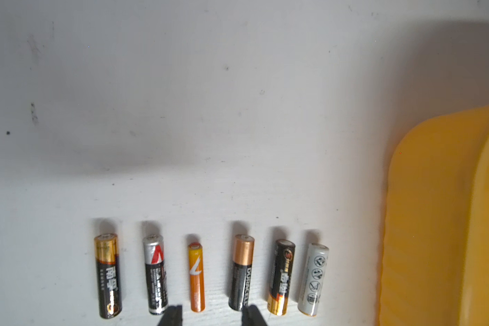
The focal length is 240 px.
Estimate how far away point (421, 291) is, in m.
0.149
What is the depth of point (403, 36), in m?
0.174
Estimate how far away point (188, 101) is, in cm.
15.5
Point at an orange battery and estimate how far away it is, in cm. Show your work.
Position in the image: (196, 277)
Edges: (194, 241), (198, 312)
Apparent size = sqrt((198 - 194)^2 + (312 - 241)^2) = 71 px
Real size ≈ 4.6 cm
Distance = focal length * real size / apparent size = 240 * 4.6 / 71 = 15.5 cm
